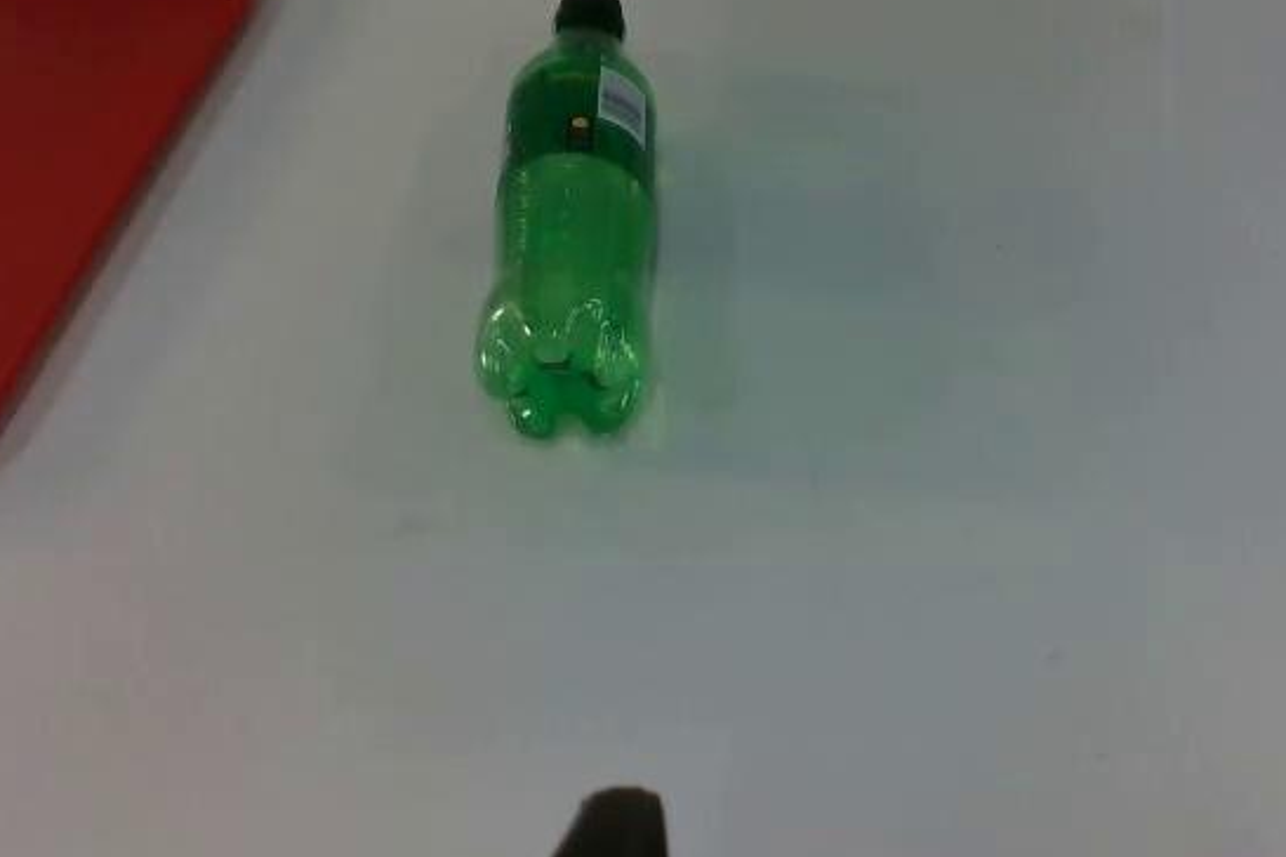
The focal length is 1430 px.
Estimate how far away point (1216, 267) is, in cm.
57.1
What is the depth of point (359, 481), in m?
0.51
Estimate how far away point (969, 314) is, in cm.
55.8
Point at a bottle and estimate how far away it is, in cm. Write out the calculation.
Position in the image: (561, 340)
Edges: (498, 208), (655, 216)
Size in pixels = √((655 − 498)² + (216 − 208)²) = 157 px
True size ≈ 5.9 cm
Depth = focal length × true size ÷ size in pixels = 1430 × 5.9 ÷ 157 = 53.7 cm
